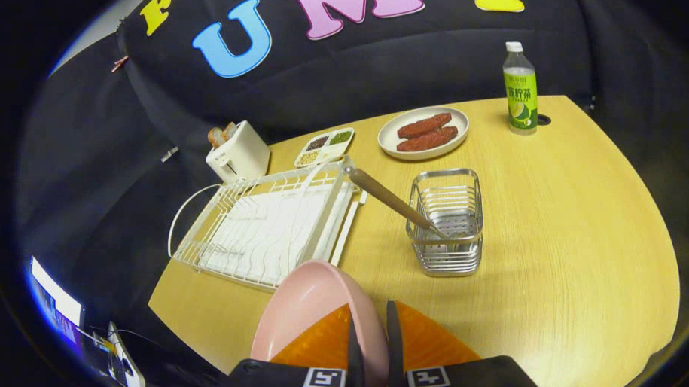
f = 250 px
Find the difference in distance from the camera, the dish rack @ <266, 229> versus the wooden table @ <567, 263>.
1: 295 mm
2: 436 mm
Answer: 1: 295 mm
Let me know the depth of the toaster @ <237, 150>.
1: 603 mm
2: 132 mm
3: 62 mm
4: 282 mm
Answer: 1: 603 mm
Which sits further from the lens, the white plate @ <424, 132> or the point at <464, 369>?
1: the white plate @ <424, 132>
2: the point at <464, 369>
Answer: 1: the white plate @ <424, 132>
What depth does the camera see the bottle @ <519, 89> at?
1: 452 mm
2: 947 mm
3: 654 mm
4: 312 mm
Answer: 4: 312 mm
The bottle @ <519, 89> from the divided tray @ <324, 146>, distance?
1: 230 mm
2: 475 mm
Answer: 2: 475 mm
does the camera sit more than 210 mm from the point at <563, 83>
1: No
2: Yes
Answer: 2: Yes
